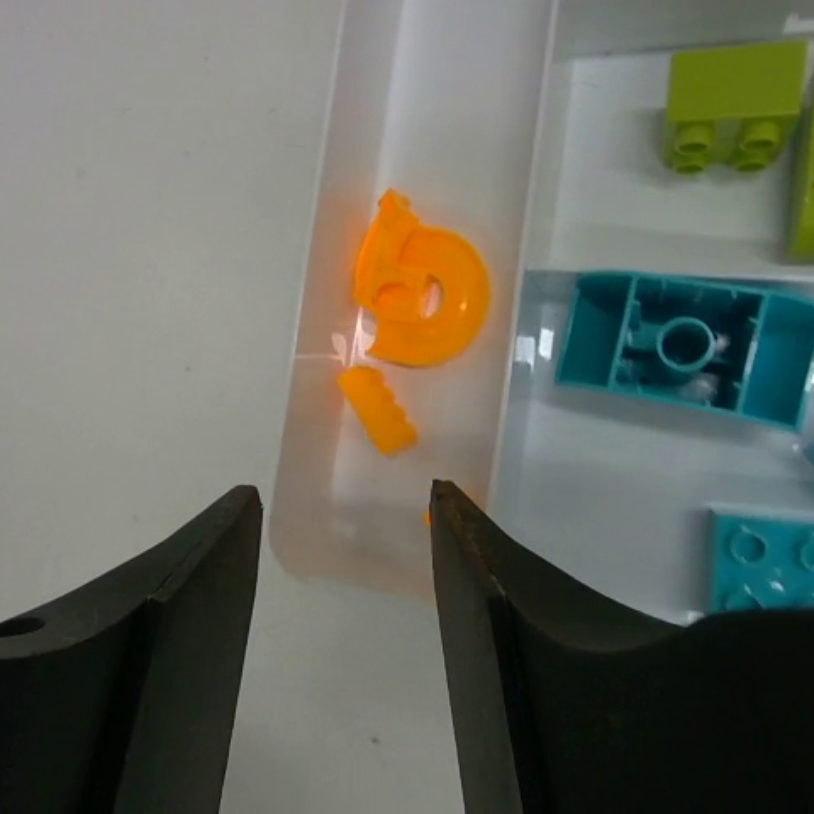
object width the orange curved lego at (407,258) (centimeters) = 4.9
measured depth of the orange curved lego at (407,258) (centimeters) = 23.2
